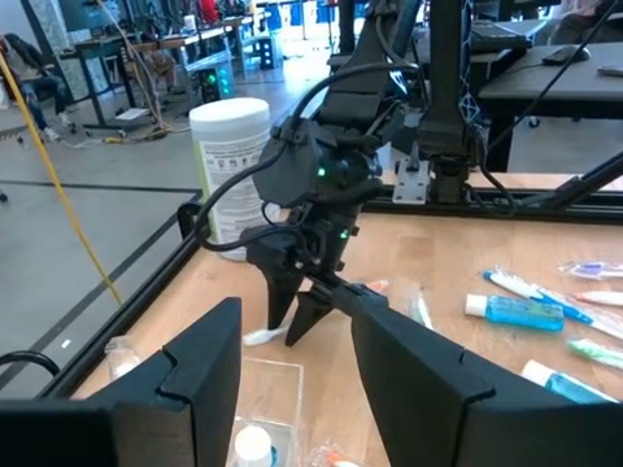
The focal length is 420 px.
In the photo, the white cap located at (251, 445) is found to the left of the gripper.
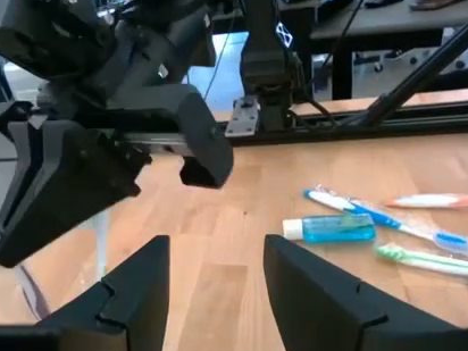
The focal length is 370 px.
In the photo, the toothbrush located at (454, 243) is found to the right of the gripper.
